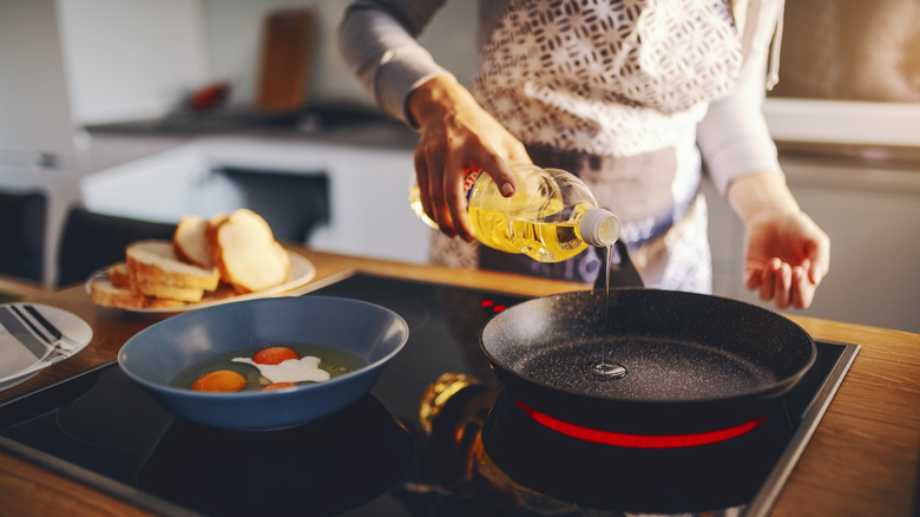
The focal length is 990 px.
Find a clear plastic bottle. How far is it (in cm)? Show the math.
Position in the image: (534, 215)
Edges: (409, 196), (617, 224)
Size in the image = sqrt((617 - 409)^2 + (224 - 196)^2) = 210 px
Real size ≈ 18.9 cm
Distance = focal length * real size / size in the image = 990 * 18.9 / 210 = 89.1 cm
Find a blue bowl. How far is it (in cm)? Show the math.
Position in the image: (255, 332)
Edges: (123, 370), (406, 339)
Size in the image = sqrt((406 - 123)^2 + (370 - 339)^2) = 285 px
Real size ≈ 22.9 cm
Distance = focal length * real size / size in the image = 990 * 22.9 / 285 = 79.5 cm
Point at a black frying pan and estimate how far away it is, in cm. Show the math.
Position in the image: (654, 355)
Edges: (484, 351), (809, 365)
Size in the image = sqrt((809 - 484)^2 + (365 - 351)^2) = 325 px
Real size ≈ 26.3 cm
Distance = focal length * real size / size in the image = 990 * 26.3 / 325 = 80.1 cm
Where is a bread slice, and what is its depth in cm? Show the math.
Position in the image: (126, 298)
Edges: (90, 290), (186, 303)
Size in the image = sqrt((186 - 90)^2 + (303 - 290)^2) = 97 px
Real size ≈ 9.8 cm
Distance = focal length * real size / size in the image = 990 * 9.8 / 97 = 100.0 cm
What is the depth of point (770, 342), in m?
0.79
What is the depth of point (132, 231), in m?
1.34
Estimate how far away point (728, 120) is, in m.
1.14
